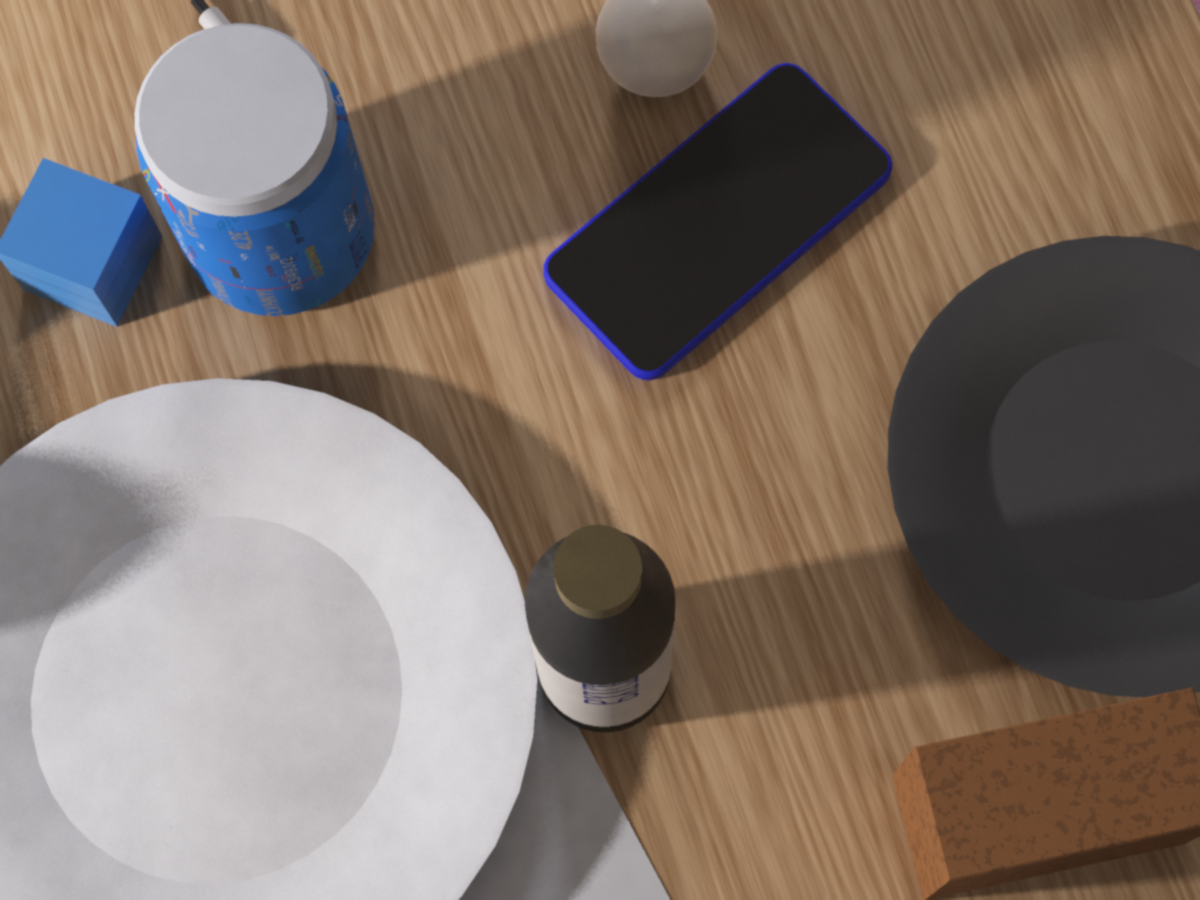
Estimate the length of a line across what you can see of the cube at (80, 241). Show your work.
True span ≈ 6.2 cm
Edges: (13, 215), (146, 267)
Span in pixels = √((146 − 13)² + (267 − 215)²) = 143 px
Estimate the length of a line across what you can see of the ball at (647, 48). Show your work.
True span ≈ 5.1 cm
Edges: (597, 48), (715, 48)
Span in pixels = 715 − 597 = 118 px
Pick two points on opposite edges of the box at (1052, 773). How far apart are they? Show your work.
True span ≈ 5.9 cm
Edges: (1041, 720), (1072, 867)
Span in pixels = √((1072 − 1041)² + (867 − 720)²) = 150 px
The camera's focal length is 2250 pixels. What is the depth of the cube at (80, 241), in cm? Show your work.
Distance = focal length × true span / span in pixels = 2250 × 6.2 / 143 = 97.6 cm
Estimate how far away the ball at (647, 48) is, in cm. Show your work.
Distance = focal length × true span / span in pixels = 2250 × 5.1 / 118 = 97.2 cm
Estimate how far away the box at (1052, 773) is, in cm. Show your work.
Distance = focal length × true span / span in pixels = 2250 × 5.9 / 150 = 88.5 cm
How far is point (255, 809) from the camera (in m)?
0.91
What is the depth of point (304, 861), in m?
0.90
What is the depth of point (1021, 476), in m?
0.94
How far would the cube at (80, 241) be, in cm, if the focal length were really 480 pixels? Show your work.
Distance = focal length × true span / span in pixels = 480 × 6.2 / 143 = 20.8 cm
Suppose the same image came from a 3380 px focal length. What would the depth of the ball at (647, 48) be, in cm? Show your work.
Distance = focal length × true span / span in pixels = 3380 × 5.1 / 118 = 146.1 cm
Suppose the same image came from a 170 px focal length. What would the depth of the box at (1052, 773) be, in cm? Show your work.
Distance = focal length × true span / span in pixels = 170 × 5.9 / 150 = 6.7 cm
